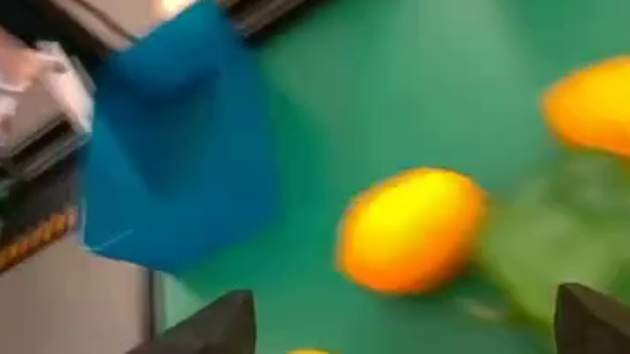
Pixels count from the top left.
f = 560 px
Operator: Figure out whether the surface at (200, 155) or the surface at (313, 288) is nearer the camera.
Robot: surface at (313, 288)
Operator: The surface at (170, 23) is further than the surface at (488, 252) by how much, in inches? Leave out the unit.
Robot: 8.7
Operator: How far back from the lens is the surface at (115, 217), in inches? Leave out the unit.
Robot: 16.2
Operator: How far does the camera sit from the surface at (316, 0), in inches? Leave out the unit.
Robot: 18.4
Operator: Is the camera more than 8 inches away from the surface at (165, 177)?
Robot: yep
